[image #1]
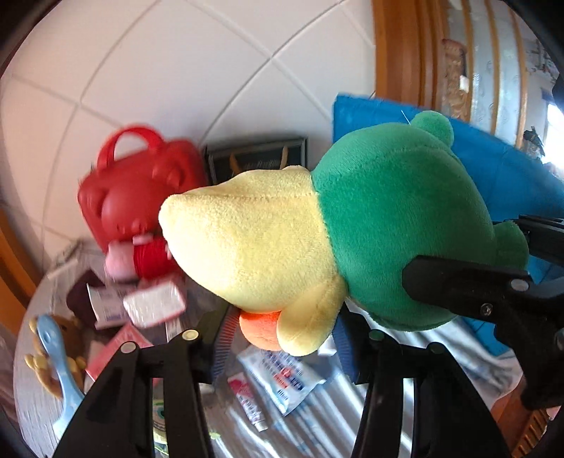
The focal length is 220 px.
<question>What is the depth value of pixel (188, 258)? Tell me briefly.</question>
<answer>Somewhere near 8.9 cm.</answer>
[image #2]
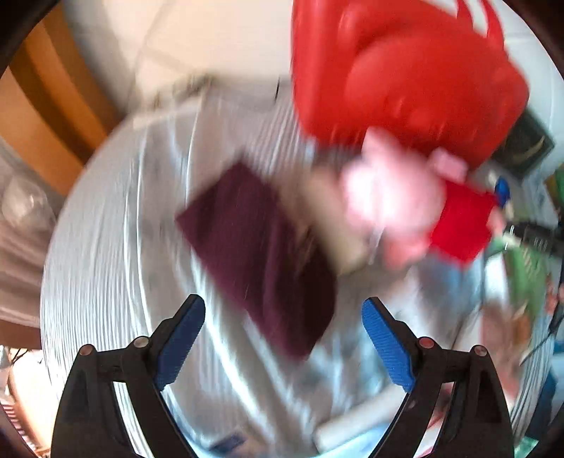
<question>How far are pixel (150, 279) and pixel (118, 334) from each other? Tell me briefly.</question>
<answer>Around 9.4 cm.</answer>
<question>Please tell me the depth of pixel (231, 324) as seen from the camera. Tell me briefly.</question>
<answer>Somewhere near 20.5 cm.</answer>
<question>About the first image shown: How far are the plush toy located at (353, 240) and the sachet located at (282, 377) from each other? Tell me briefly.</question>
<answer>Best guess: 24.1 cm.</answer>
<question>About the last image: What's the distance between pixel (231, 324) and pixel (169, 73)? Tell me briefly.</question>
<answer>Best guess: 54.6 cm.</answer>
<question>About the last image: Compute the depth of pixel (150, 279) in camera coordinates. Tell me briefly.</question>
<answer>Estimated at 22.8 cm.</answer>
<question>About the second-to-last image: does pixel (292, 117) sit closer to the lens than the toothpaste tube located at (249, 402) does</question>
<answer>No</answer>
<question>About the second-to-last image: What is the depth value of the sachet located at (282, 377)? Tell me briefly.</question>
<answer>24.0 cm, roughly.</answer>
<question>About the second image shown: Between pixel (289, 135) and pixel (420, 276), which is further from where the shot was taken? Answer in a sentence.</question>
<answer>I'd go with pixel (289, 135).</answer>
